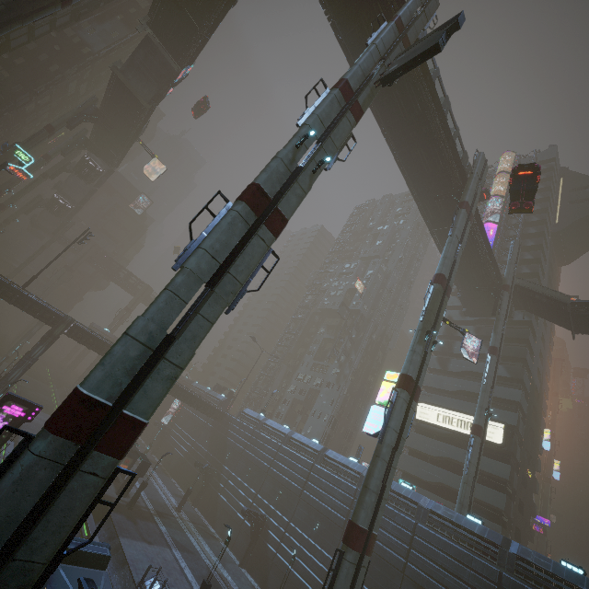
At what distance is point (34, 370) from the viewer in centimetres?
7006

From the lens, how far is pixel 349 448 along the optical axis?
56.8m

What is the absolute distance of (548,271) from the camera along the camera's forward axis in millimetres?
50250

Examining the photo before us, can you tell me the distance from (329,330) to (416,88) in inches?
1985

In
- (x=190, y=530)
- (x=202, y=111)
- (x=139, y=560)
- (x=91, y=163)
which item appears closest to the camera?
(x=139, y=560)

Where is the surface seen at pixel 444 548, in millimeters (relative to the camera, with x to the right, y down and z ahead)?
(11552, 19465, 22609)

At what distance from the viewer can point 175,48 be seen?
109 feet

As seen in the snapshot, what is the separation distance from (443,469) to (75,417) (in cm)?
4096

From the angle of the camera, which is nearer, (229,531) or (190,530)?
(229,531)

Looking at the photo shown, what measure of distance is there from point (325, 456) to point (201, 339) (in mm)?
30255

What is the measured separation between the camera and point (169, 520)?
31.6m

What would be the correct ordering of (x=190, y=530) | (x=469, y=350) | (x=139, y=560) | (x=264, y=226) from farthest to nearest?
(x=469, y=350), (x=190, y=530), (x=139, y=560), (x=264, y=226)

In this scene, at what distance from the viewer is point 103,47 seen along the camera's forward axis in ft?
151

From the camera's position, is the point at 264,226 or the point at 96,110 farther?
the point at 96,110

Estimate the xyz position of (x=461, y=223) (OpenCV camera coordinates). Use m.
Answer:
(14.81, -6.32, 26.11)

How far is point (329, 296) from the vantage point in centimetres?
7194

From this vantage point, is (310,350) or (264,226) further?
(310,350)

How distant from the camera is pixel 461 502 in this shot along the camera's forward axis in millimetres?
25844

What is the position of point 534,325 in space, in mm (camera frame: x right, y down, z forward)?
(33860, 4354, 41594)

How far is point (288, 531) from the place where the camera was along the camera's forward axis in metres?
30.4

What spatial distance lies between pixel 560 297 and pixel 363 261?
46.1 meters

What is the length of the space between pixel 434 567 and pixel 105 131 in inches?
2649

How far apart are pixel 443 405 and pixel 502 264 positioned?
79.1 feet
